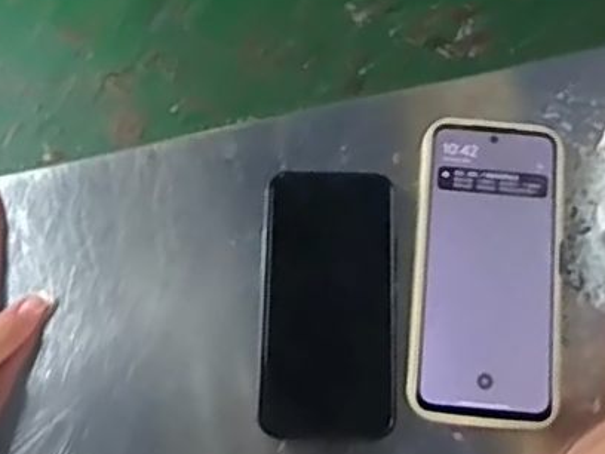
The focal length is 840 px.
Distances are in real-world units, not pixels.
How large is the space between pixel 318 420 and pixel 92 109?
0.246 meters

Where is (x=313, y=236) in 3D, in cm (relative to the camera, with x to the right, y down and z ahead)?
(0.6, 0.5, 47.5)

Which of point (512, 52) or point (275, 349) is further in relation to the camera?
point (512, 52)

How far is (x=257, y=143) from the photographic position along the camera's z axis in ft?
1.648

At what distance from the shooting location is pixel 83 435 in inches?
18.11

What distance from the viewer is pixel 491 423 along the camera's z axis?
45.2cm

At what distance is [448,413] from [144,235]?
7.77 inches

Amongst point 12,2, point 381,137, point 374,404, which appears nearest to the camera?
point 374,404

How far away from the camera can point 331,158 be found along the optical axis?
0.502 meters

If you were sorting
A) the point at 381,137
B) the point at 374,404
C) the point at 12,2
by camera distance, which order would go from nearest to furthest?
the point at 374,404
the point at 381,137
the point at 12,2

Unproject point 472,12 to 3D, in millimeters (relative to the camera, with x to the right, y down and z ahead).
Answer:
(114, -143, 557)

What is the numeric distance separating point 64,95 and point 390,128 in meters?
0.210

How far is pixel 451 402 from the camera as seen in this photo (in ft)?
1.466

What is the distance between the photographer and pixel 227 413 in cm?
45.7

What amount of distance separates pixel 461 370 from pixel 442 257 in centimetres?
6.4

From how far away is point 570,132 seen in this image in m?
0.501

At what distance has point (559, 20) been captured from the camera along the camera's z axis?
552mm

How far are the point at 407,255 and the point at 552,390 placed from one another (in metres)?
0.107

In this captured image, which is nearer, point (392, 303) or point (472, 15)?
point (392, 303)

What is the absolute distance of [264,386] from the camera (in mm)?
458

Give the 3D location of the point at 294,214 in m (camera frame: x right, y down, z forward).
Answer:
(-0.005, -0.007, 0.477)

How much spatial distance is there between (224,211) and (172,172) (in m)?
0.041
